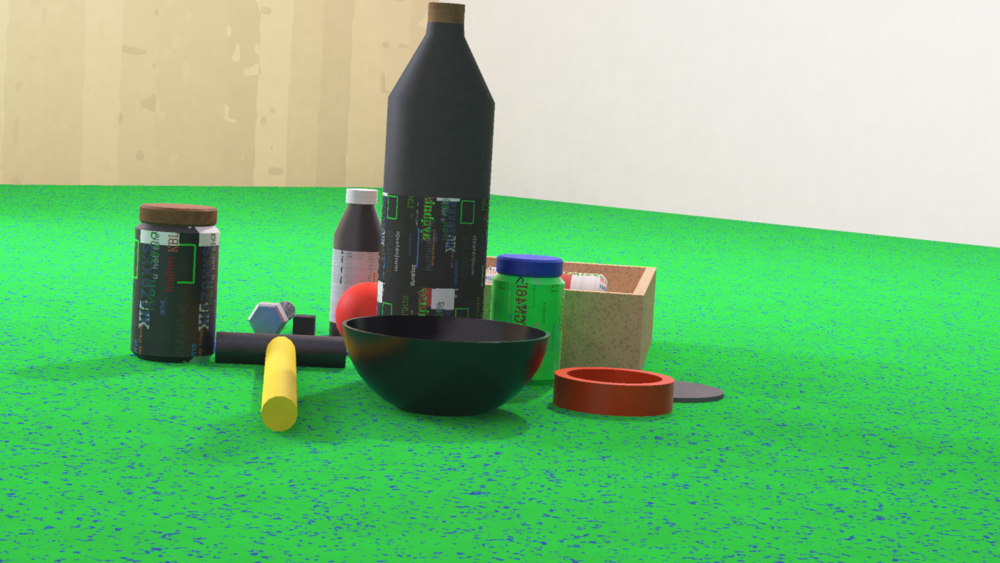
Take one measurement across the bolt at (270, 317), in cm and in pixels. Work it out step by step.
Physical size: about 4.1 cm
Edge pixels: (248, 317), (292, 317)
Size in pixels = 292 - 248 = 44 px
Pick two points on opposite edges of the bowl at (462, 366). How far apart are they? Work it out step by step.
Physical size: about 13.7 cm
Edge pixels: (350, 360), (536, 371)
Size in pixels = sqrt((536 - 350)^2 + (371 - 360)^2) = 186 px
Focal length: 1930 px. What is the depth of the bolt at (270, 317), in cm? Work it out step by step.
Depth = focal length * physical size / size in pixels = 1930 * 4.1 / 44 = 179.8 cm
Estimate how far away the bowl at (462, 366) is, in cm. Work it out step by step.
Depth = focal length * physical size / size in pixels = 1930 * 13.7 / 186 = 142.2 cm
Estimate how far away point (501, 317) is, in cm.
160.8
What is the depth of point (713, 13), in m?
4.288
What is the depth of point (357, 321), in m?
1.492
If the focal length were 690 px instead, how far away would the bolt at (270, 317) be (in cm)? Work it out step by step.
Depth = focal length * physical size / size in pixels = 690 * 4.1 / 44 = 64.3 cm
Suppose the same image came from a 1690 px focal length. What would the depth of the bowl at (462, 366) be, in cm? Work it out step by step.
Depth = focal length * physical size / size in pixels = 1690 * 13.7 / 186 = 124.5 cm
